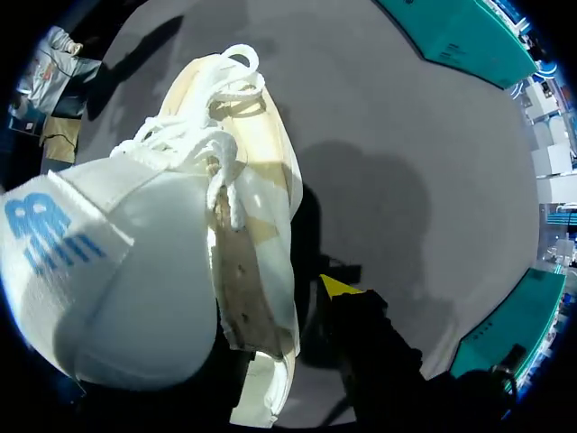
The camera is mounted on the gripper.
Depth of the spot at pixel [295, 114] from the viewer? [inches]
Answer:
6.2 in
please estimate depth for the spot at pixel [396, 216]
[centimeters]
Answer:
15.5 cm
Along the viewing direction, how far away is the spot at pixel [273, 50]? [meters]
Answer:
0.160 m
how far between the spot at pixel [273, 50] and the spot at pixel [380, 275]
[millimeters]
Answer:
259 mm
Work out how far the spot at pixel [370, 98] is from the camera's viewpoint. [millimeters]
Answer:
156 mm
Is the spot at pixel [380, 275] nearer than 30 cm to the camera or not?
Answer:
yes
